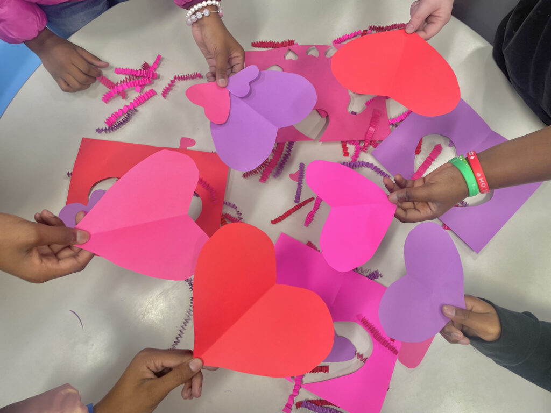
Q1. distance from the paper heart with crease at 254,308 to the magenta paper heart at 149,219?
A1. 20 cm

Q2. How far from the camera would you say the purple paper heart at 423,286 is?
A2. 62 cm

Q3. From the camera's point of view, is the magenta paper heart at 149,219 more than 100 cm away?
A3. nope

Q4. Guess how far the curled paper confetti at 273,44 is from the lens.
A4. 74 cm

